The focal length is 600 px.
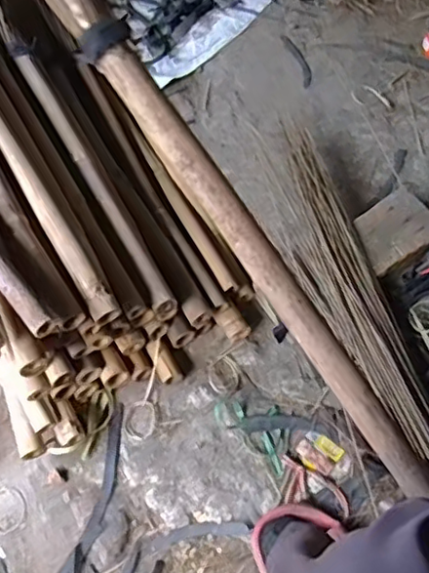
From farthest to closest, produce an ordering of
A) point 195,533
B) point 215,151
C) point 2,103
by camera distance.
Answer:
point 215,151, point 2,103, point 195,533

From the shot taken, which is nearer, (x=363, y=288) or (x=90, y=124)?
(x=363, y=288)

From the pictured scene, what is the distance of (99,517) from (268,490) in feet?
0.695

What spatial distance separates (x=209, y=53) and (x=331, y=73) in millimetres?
251

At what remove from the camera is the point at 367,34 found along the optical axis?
119.8 cm

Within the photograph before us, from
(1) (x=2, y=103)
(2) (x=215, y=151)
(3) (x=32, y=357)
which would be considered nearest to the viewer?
(3) (x=32, y=357)

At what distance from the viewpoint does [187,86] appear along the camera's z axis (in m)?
1.140

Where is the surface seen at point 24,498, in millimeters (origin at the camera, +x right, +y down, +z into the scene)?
(-243, 271, 825)

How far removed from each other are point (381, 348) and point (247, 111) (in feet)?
1.767

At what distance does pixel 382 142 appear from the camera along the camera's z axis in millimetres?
1042

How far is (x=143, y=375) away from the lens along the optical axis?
0.850 meters

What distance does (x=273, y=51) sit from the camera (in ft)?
3.857

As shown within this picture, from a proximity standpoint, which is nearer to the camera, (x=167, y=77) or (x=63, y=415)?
(x=63, y=415)

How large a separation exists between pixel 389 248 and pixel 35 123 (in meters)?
0.572

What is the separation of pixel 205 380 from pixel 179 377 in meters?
0.037

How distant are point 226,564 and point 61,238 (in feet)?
1.466

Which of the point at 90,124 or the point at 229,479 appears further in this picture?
the point at 90,124

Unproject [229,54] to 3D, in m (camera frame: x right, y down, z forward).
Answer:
(0.030, -0.471, 1.178)

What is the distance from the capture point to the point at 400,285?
0.894 m

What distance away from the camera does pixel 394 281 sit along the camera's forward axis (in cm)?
89.6

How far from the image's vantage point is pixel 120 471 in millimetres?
810

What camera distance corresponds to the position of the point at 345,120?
1085 millimetres

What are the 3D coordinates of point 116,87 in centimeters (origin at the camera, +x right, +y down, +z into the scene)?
(-8.3, -17.0, 50.4)
